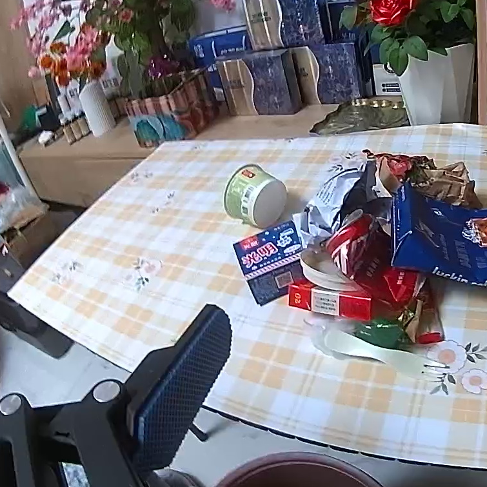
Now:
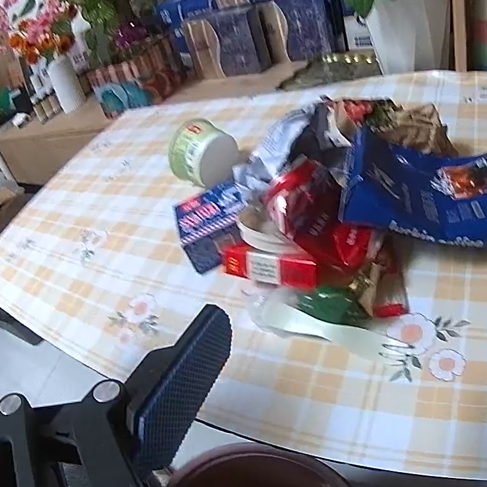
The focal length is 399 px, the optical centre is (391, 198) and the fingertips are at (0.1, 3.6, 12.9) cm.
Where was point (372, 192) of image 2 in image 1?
[418, 242]
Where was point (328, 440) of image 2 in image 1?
[382, 441]
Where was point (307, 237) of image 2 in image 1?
[364, 278]
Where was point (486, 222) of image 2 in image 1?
out of view
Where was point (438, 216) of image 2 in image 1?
[470, 261]
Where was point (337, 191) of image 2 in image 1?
[385, 239]
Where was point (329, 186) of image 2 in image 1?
[379, 234]
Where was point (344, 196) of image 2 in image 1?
[395, 245]
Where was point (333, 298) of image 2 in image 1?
[388, 328]
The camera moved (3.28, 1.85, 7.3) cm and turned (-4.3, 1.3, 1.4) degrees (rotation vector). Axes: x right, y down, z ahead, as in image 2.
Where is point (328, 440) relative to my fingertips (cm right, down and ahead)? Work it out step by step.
Same point in image 1: (382, 441)
Lens distortion: too large to triangulate
Depth ≈ 23.3 cm
Right of the camera ≈ -4.3 cm
Down from the camera ≈ 16.6 cm
Offset = (right, down, depth) - fingertips = (-4.3, 16.6, 23.3) - (0.1, 3.6, 12.9) = (-4.4, 13.0, 10.4) cm
Between the fingers? no
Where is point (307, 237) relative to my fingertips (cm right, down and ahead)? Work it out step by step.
Same point in image 1: (364, 278)
Lens distortion: small
Without the rotation = (364, 278) rotated by (4.3, -1.3, -1.4) degrees = (357, 248)
Parallax in x = 357 - 307 = 50 px
Pixels from centre = 357 - 391 = -34 px
Depth = (focal length · move right - pixels from centre · move ahead) / parallax = (399 · 3.28 - (-34) · 7.3) / 50 = (1308.72 - (-248.2)) / 50 = 1556.92 / 50 = 31.1 cm
Right of the camera = (x - centre x) · depth / focal length = (307 - 391) · 31.1 / 399 = -6.5 cm
Down from the camera = (y - centre y) · depth / focal length = (237 - 198) · 31.1 / 399 = 3.0 cm
Offset = (right, down, depth) - fingertips = (-6.5, 3.0, 31.1) - (0.1, 3.6, 12.9) = (-6.6, -0.6, 18.2) cm
Between the fingers? no
